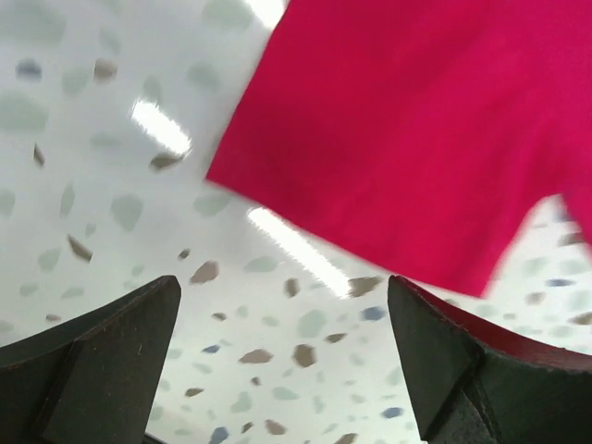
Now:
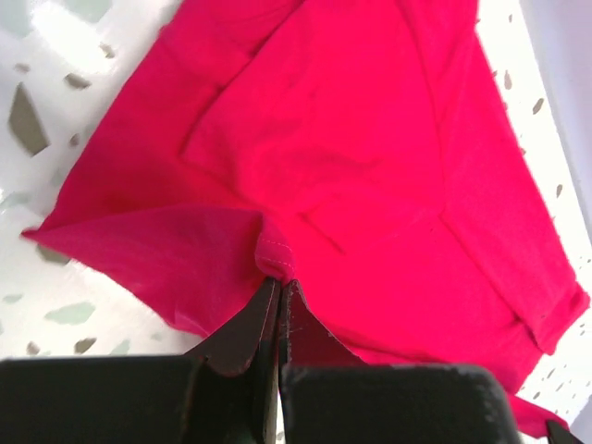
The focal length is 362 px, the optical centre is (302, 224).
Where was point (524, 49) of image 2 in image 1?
out of view
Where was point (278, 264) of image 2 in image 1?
moved
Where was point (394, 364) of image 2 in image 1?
on the gripper
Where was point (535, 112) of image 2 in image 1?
out of view
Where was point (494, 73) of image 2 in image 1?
out of view
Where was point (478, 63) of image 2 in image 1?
out of view
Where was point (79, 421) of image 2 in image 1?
on the gripper
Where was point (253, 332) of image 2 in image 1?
on the gripper
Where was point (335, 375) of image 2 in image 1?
on the gripper
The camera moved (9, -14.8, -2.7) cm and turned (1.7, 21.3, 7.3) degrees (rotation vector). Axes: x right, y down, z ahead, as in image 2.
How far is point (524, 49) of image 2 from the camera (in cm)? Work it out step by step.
Match in image 1: out of view, so can't triangulate
Depth by eye ≈ 32.8 cm
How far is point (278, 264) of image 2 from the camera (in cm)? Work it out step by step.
Match in image 1: it moved, so can't triangulate
Depth by eye ≈ 14.8 cm
